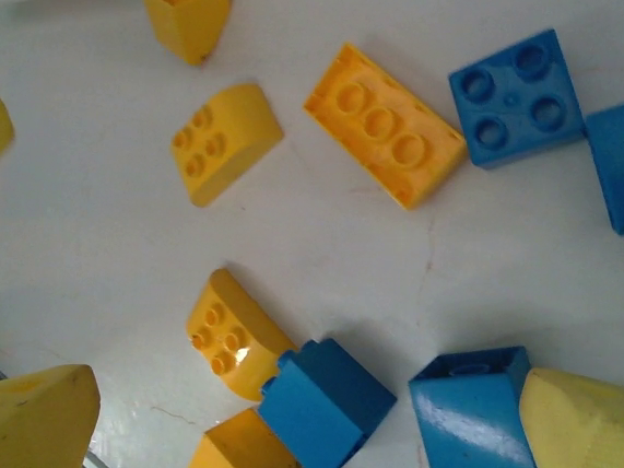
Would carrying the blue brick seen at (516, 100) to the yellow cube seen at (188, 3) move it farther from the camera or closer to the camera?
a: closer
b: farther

b: farther

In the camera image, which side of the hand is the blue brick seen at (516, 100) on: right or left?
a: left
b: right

b: right

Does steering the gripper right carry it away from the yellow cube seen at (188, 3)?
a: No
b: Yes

b: Yes

